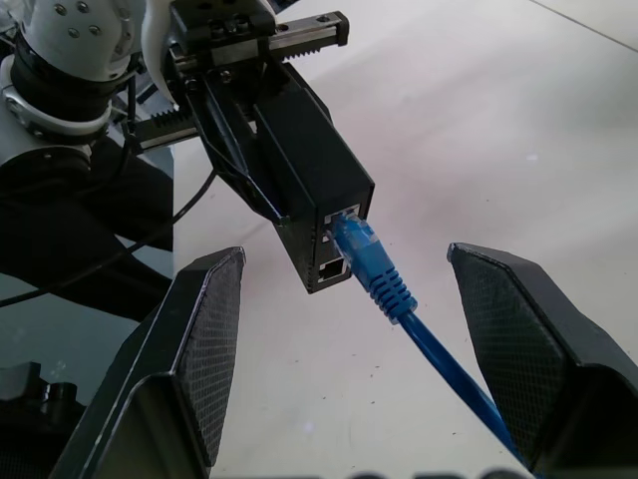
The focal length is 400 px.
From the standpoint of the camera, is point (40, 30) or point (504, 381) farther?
point (40, 30)

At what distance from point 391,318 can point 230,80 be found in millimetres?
102

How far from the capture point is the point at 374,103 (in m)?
0.348

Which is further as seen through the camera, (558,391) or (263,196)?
(263,196)

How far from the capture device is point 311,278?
129 mm

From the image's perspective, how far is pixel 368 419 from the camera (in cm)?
19.7

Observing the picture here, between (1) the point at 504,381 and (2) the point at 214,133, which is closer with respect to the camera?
(1) the point at 504,381

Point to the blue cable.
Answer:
(389, 289)

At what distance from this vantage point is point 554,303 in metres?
0.066

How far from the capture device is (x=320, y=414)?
20.9cm

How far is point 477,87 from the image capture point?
0.307 meters

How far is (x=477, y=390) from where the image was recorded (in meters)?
0.078

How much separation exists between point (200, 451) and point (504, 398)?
5.8cm

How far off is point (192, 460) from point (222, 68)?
125 millimetres

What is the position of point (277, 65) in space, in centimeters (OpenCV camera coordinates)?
(-1.3, -6.4, 14.5)

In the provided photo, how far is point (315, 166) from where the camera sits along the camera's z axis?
10.8 centimetres

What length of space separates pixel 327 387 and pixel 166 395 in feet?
0.555

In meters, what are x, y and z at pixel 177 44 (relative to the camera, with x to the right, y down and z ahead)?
(-0.048, -0.069, 0.138)
